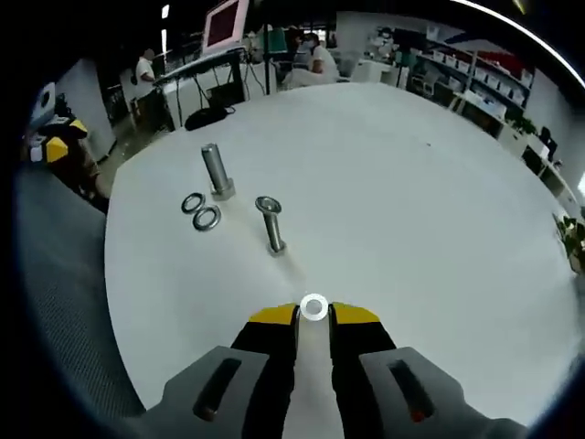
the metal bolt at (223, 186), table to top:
7.0 centimetres
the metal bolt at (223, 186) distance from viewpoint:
21.4 centimetres
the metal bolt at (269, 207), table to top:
6.2 centimetres
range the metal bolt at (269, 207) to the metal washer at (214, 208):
11.4 centimetres
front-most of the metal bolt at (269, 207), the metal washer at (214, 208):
the metal bolt
